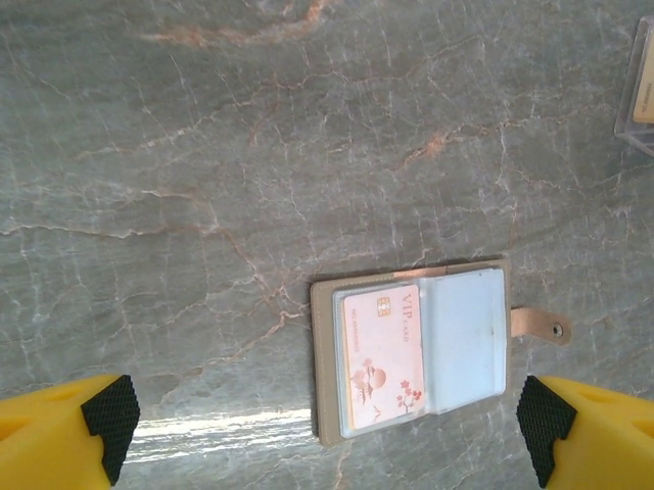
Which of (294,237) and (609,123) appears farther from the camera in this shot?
(609,123)

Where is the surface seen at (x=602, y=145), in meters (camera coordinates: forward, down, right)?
(0.336, -0.085, 0.237)

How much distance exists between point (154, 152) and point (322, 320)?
0.437 feet

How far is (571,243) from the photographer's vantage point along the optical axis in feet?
1.081

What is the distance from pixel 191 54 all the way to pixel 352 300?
6.45 inches

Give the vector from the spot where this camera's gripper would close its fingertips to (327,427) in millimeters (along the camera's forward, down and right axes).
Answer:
(158, 79, 2)

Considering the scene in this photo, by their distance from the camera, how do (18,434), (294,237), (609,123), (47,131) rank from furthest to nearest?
(609,123)
(294,237)
(47,131)
(18,434)

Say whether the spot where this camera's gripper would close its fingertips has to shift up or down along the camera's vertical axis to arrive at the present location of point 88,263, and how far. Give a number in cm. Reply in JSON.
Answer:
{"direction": "up", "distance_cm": 2.6}

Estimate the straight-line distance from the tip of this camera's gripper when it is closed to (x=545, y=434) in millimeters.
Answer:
47

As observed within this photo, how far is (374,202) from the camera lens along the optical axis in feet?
0.846

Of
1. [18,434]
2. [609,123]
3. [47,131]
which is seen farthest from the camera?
[609,123]

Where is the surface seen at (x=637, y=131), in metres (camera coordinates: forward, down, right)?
(0.345, -0.100, 0.273)

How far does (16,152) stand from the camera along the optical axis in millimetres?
186

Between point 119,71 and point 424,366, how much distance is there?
0.820 ft

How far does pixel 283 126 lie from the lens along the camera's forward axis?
0.232m

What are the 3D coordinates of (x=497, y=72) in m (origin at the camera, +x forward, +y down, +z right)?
(0.289, -0.125, 0.127)

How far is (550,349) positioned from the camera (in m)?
0.328

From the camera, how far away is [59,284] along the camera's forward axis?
0.195 meters

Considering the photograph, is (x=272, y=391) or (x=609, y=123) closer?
(x=272, y=391)

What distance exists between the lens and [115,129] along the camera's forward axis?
0.657ft

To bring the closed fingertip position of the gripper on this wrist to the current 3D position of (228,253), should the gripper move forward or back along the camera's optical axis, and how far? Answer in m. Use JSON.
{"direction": "forward", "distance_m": 0.132}

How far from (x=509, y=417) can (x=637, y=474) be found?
0.292 m

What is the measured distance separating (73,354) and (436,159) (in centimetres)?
24.4

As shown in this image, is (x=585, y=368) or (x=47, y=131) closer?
(x=47, y=131)

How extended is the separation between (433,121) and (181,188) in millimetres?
169

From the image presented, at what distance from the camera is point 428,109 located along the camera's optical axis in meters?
0.269

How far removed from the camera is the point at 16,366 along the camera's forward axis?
191mm
